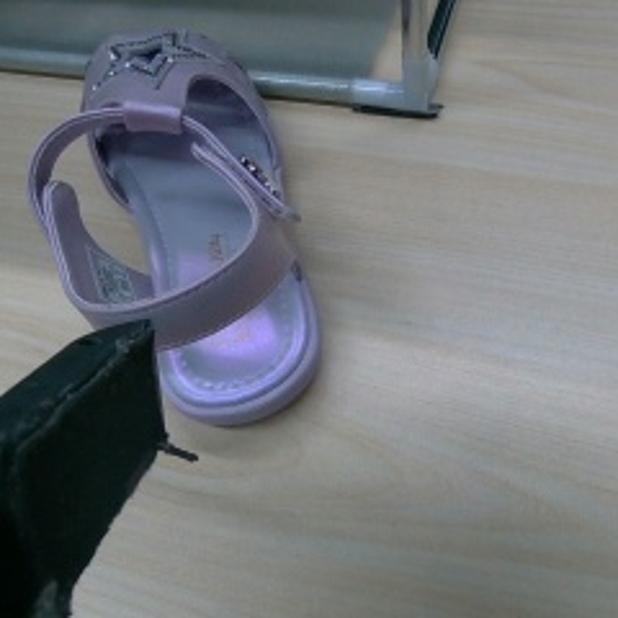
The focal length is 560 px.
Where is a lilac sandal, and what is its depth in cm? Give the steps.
Location: (171, 119)
Edge pixels: (58, 263), (284, 201)
Span in the image = √((284 - 58)² + (263 - 201)²) = 234 px
Physical span ≈ 6.4 cm
Distance = focal length · physical span / span in the image = 560 · 6.4 / 234 = 15.3 cm
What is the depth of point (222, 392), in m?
0.171
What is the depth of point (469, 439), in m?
0.170
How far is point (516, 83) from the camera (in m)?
0.254
